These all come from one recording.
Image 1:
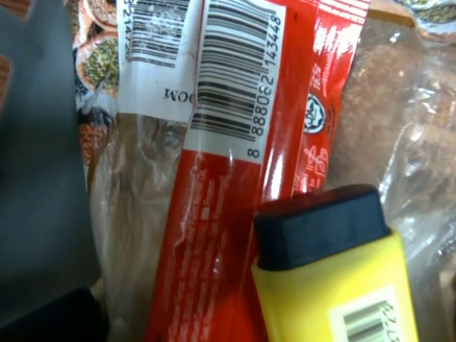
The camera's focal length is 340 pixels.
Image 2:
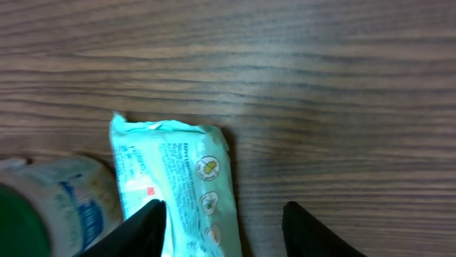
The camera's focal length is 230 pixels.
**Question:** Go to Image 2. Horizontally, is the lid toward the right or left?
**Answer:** left

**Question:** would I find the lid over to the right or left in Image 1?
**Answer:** right

